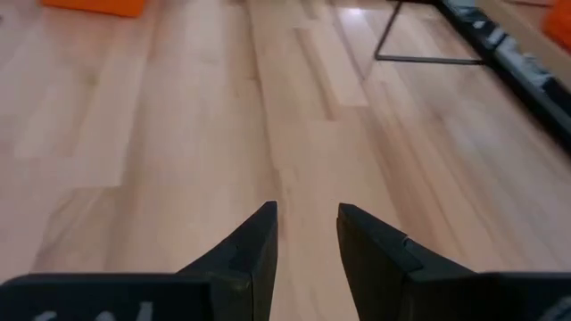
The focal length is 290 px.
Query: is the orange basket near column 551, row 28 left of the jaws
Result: No.
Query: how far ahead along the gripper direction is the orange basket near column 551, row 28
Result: 13.8 cm.
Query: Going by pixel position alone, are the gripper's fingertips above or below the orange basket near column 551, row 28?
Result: Below.
